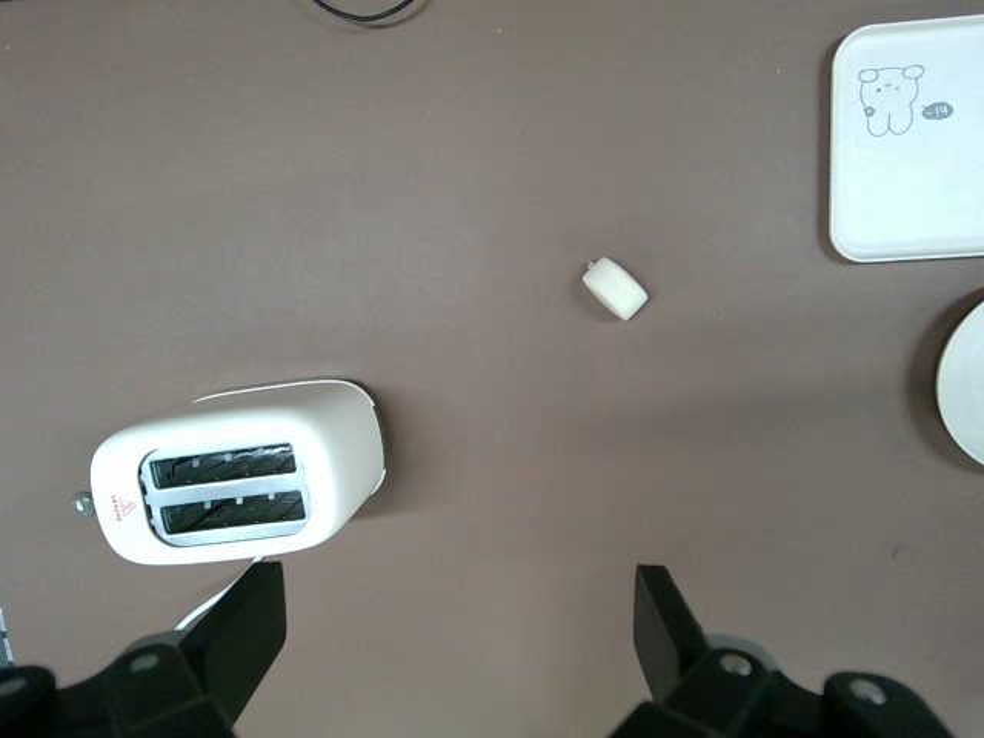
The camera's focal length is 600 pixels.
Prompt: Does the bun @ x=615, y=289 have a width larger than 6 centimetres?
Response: no

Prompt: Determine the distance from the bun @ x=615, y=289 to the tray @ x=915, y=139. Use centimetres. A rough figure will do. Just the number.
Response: 33

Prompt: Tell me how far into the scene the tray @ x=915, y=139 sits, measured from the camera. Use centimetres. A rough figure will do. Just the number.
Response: 58

